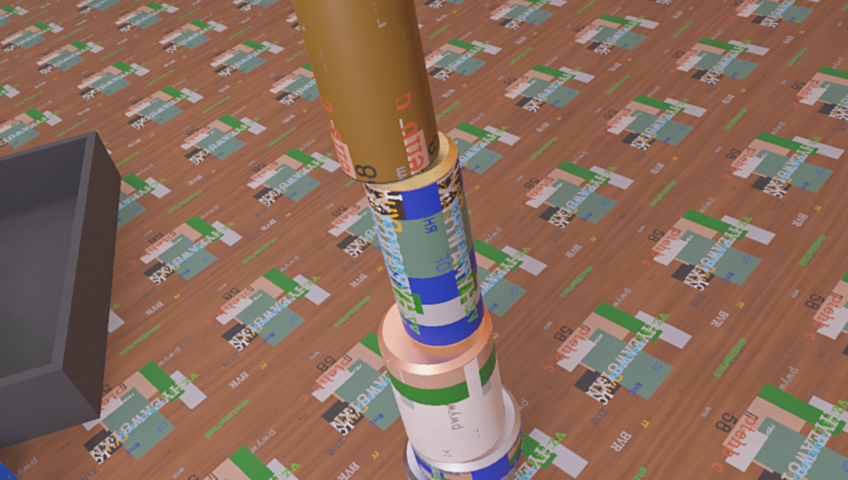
Q: Out of point [33, 272] and the can at [445, 391], which is closer in?
A: the can at [445, 391]
Q: Estimate the distance between the camera and point [695, 209]. A rough figure will do.
A: roughly 79 centimeters
Q: Checking: how far is point [300, 261] from my camera right now? A rough figure will do.
A: roughly 83 centimeters
Q: The can at [445, 391] to point [695, 209], how far? A rough figure will do.
A: roughly 43 centimeters
Q: Tell me the distance from the camera to point [188, 340]. A rough figure will do.
A: roughly 77 centimeters
Q: which is nearer, point [23, 319] or point [458, 293]
A: point [458, 293]
Q: Report the point-to-point distance between point [33, 272] and point [188, 340]. A rough figure will do.
A: roughly 25 centimeters
Q: i need the depth for point [91, 381]
A rough figure will do.
A: roughly 72 centimeters
